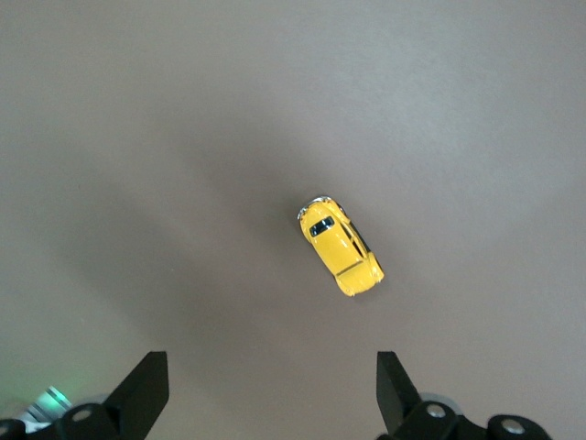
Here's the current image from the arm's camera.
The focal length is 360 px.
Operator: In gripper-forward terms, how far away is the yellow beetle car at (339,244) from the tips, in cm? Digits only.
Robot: 17.9
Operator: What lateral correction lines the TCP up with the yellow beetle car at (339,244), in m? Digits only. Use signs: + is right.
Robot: 0.051
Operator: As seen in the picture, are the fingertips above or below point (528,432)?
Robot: above
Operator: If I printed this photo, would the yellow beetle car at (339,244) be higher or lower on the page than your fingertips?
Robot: higher
